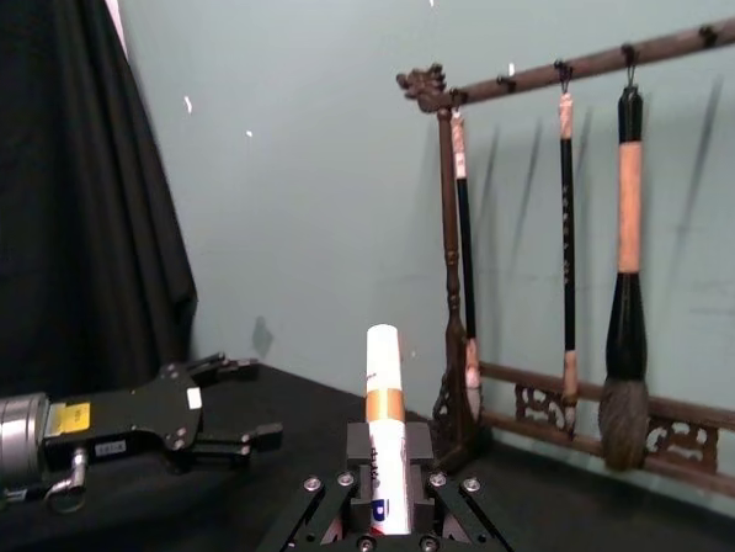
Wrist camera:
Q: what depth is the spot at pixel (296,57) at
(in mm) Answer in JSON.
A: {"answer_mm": 627}
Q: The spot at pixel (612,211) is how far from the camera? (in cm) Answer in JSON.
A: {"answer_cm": 38.3}
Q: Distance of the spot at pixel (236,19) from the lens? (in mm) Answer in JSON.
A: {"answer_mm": 704}
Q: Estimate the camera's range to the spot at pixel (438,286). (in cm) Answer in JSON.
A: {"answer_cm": 52.7}
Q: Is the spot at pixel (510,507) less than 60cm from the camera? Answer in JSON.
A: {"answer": true}
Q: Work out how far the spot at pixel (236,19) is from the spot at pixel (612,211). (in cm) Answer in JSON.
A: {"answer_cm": 59.5}
